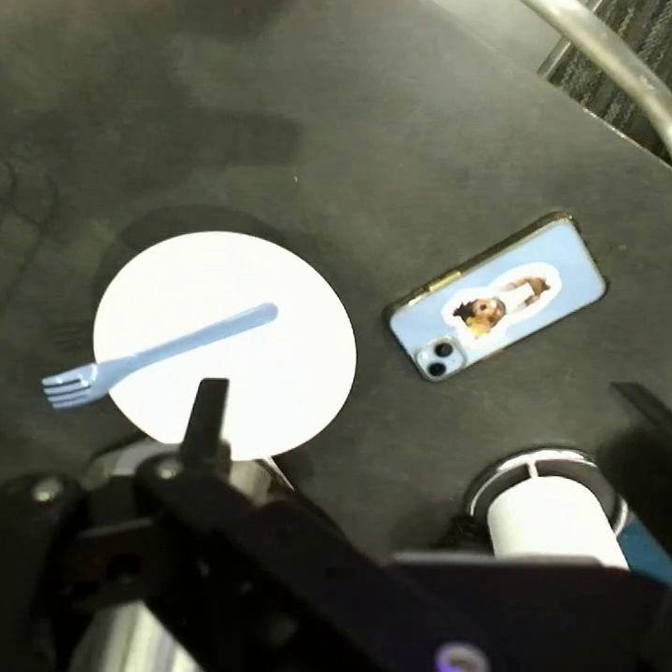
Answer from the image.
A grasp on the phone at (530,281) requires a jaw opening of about 77 mm.
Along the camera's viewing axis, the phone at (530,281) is 515 mm out.
